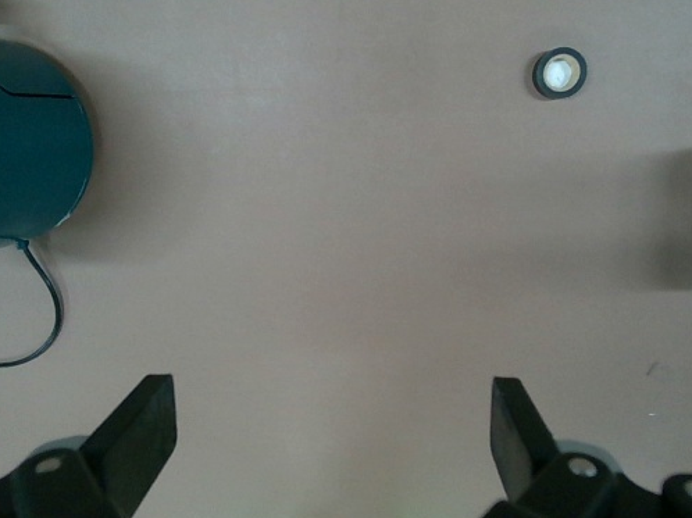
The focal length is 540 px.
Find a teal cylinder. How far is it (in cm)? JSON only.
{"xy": [6, 143], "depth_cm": 47.2}
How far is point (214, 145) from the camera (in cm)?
61.0
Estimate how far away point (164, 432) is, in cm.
14.9
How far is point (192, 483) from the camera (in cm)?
68.1
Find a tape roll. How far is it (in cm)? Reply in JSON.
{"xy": [562, 70], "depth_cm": 57.4}
